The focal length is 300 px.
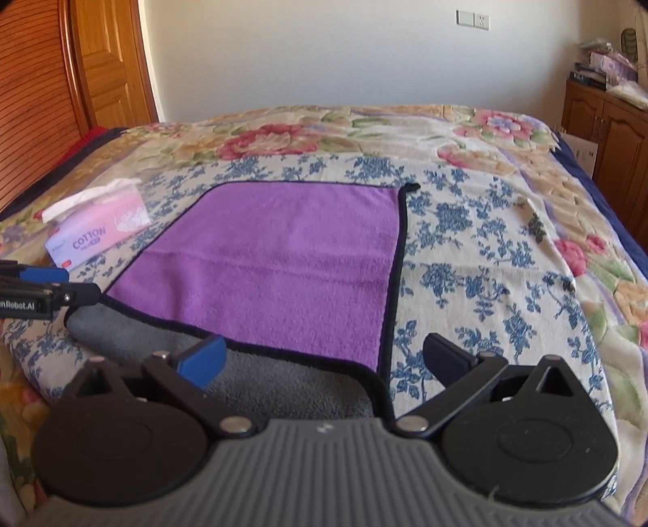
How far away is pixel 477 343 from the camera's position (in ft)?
0.65

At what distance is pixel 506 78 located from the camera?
1.14 metres

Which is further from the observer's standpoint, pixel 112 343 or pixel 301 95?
pixel 301 95

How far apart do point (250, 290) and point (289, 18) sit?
5.330 feet

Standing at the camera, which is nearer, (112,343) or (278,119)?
(112,343)

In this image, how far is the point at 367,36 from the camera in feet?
3.91

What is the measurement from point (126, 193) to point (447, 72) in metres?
1.56

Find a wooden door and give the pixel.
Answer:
(105, 61)

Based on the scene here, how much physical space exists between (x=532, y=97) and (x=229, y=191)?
1681mm

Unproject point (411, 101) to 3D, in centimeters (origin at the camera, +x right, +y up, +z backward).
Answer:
(45.9, 87.5, -138.9)

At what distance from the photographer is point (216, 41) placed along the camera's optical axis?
1.30 meters

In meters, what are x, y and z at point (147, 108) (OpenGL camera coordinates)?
(-1.175, 1.039, -1.525)

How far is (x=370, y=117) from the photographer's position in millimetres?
735

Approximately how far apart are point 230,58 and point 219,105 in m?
0.32

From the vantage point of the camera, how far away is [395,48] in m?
1.21

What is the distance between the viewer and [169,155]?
68.9 cm

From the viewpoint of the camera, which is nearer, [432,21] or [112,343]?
[112,343]

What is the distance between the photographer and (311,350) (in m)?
0.20
